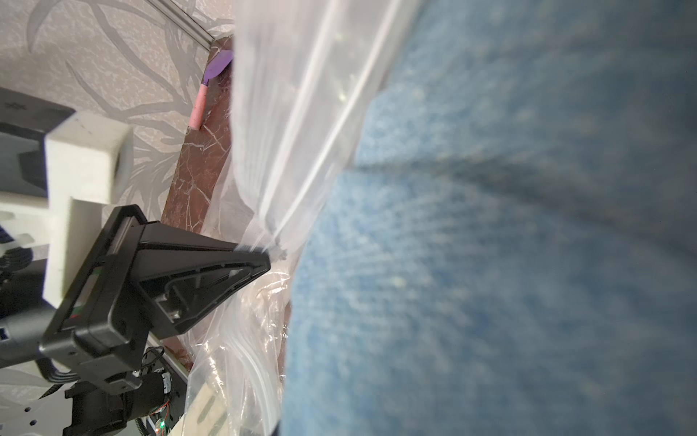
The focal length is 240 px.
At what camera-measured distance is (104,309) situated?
12.0 cm

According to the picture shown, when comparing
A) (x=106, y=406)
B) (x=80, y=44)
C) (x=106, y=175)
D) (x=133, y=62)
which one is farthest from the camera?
(x=133, y=62)

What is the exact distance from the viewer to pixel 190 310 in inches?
6.74

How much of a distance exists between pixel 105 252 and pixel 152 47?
721 millimetres

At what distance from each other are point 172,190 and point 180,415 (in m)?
0.47

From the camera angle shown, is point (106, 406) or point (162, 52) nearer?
point (106, 406)

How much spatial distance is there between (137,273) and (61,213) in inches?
1.74

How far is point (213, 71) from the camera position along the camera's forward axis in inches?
23.28

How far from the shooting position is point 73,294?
0.13 metres

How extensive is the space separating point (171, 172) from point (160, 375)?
0.49 m

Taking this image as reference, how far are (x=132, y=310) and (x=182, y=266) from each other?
0.03m

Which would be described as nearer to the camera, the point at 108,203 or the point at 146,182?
the point at 108,203

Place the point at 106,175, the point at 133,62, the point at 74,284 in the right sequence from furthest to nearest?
the point at 133,62 → the point at 74,284 → the point at 106,175

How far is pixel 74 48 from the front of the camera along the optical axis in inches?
20.46

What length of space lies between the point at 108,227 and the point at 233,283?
0.09 meters

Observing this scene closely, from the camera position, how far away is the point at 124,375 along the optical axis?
0.14m

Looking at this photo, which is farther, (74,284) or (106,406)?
(106,406)

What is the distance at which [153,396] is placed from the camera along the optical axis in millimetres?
445

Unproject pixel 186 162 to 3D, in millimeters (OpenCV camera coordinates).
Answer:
(-390, -135, 618)

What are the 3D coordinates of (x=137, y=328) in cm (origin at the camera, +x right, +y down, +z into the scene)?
(-12.0, 6.0, 14.4)

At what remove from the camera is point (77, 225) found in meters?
0.12

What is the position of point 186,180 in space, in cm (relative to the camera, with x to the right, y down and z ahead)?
(-38.0, -8.9, 60.0)

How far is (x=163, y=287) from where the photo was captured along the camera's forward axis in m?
0.15
